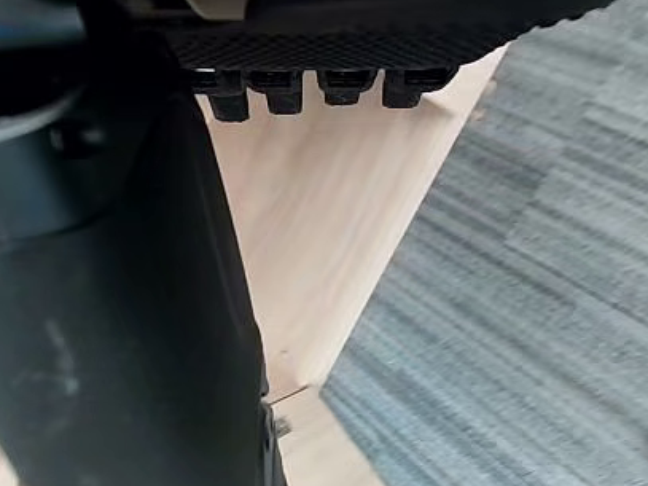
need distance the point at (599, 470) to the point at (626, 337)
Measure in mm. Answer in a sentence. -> The 3D distance between the point at (599, 470) and the point at (626, 337) comes to 149 mm.
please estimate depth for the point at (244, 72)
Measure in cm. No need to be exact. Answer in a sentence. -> From the lens, the point at (244, 72) is about 10 cm away.
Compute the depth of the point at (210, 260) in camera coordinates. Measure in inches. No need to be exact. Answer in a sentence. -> The estimated depth of the point at (210, 260) from the camera is 3 in.
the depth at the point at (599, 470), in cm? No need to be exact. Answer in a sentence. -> The point at (599, 470) has a depth from the camera of 53 cm.
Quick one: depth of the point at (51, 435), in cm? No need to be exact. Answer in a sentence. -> The point at (51, 435) sits 6 cm from the camera.
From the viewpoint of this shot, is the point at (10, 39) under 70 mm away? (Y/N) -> Y
